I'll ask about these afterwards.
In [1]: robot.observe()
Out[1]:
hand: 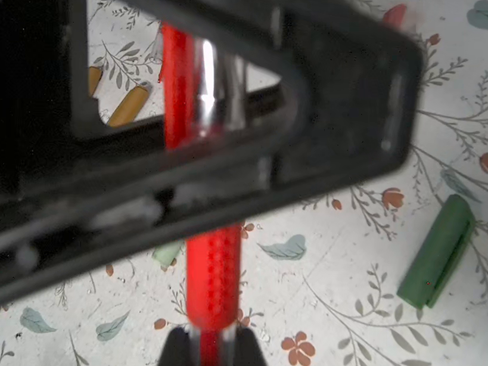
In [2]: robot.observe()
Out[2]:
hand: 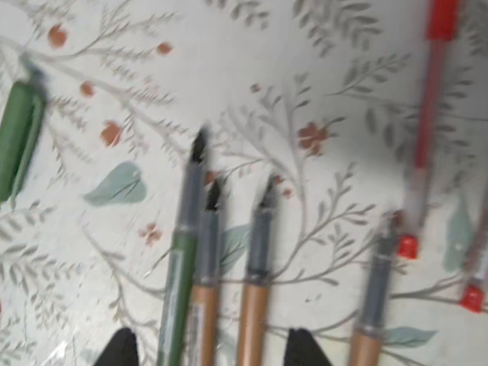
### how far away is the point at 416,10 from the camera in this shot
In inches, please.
7 inches

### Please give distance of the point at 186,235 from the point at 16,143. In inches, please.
4 inches

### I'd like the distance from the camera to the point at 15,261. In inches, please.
8 inches

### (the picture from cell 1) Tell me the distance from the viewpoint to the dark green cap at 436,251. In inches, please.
9 inches

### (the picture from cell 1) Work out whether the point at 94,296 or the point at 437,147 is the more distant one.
the point at 94,296

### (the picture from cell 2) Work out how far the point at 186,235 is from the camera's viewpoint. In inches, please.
7 inches

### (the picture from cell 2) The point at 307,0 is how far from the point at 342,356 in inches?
6 inches

